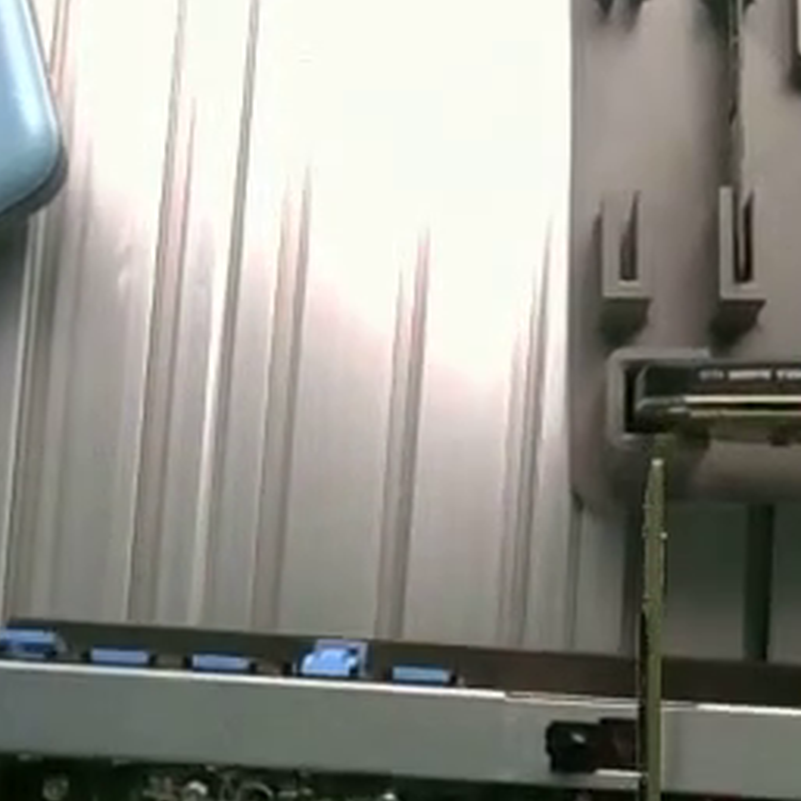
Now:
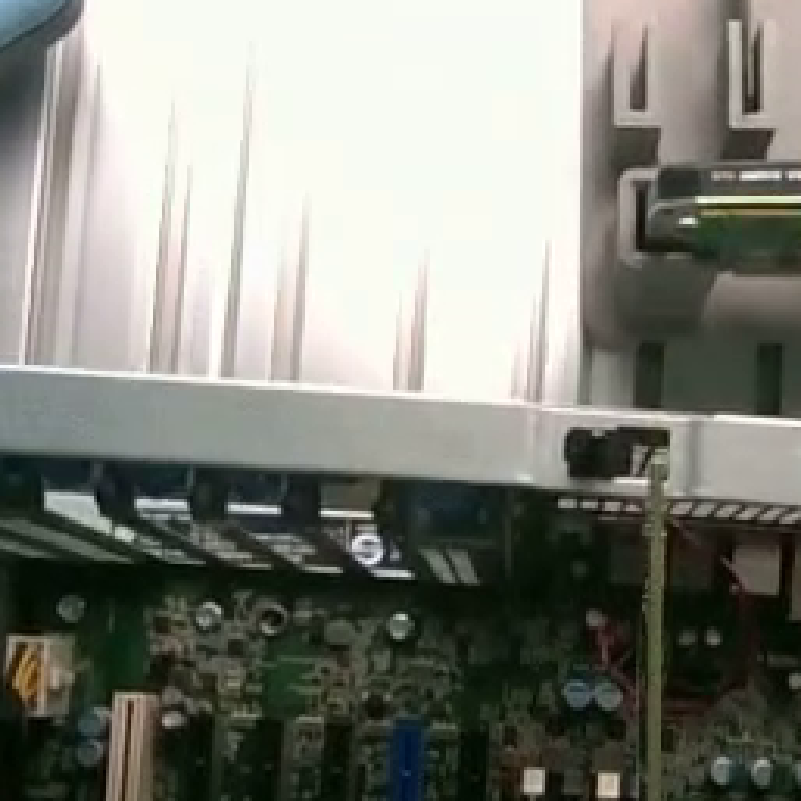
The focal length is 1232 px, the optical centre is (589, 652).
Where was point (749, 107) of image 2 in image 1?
[740, 276]
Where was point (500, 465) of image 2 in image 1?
[482, 761]
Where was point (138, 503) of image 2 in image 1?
hidden
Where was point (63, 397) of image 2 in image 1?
[46, 692]
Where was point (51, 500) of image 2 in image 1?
hidden
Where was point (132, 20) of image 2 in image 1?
[116, 180]
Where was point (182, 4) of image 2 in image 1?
[166, 163]
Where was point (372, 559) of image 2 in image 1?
hidden
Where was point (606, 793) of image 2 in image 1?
out of view
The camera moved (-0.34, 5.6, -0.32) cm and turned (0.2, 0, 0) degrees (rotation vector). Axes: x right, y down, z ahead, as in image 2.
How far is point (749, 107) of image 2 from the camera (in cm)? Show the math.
Same point in image 1: (740, 276)
Lens distortion: small
Without the rotation = (740, 276) rotated by (-0.2, 0, 0) degrees = (740, 281)
Parallax in y = 281 - 107 = 174 px
Pixels from centre = 281 - 652 = -371 px
Depth = (focal length * move down - pixels from centre * move ahead) / parallax = (1232 * 5.6 - (-371) * (-0.32)) / 174 = (6899.2 - 118.72) / 174 = 6780.48 / 174 = 39.0 cm
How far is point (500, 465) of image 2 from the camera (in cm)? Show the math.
Same point in image 1: (482, 761)
Lens distortion: small
Without the rotation = (482, 761) rotated by (-0.2, 0, 0) degrees = (482, 765)
Parallax in y = 765 - 465 = 300 px
Pixels from centre = 765 - 652 = 113 px
Depth = (focal length * move down - pixels from centre * move ahead) / parallax = (1232 * 5.6 - 113 * (-0.32)) / 300 = (6899.2 - (-36.16)) / 300 = 6935.36 / 300 = 23.1 cm
